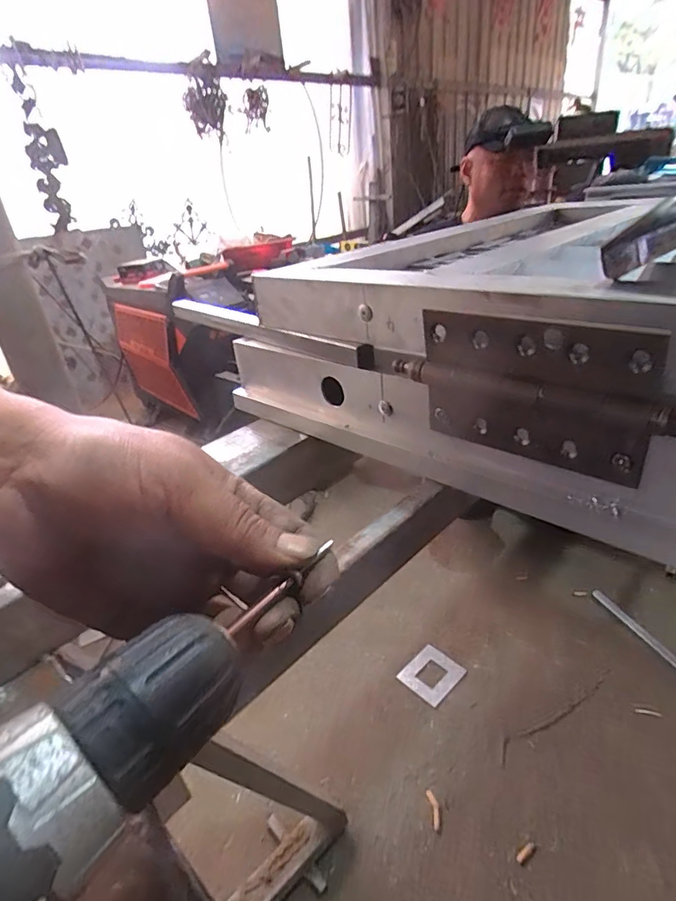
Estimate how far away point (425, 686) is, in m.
1.12
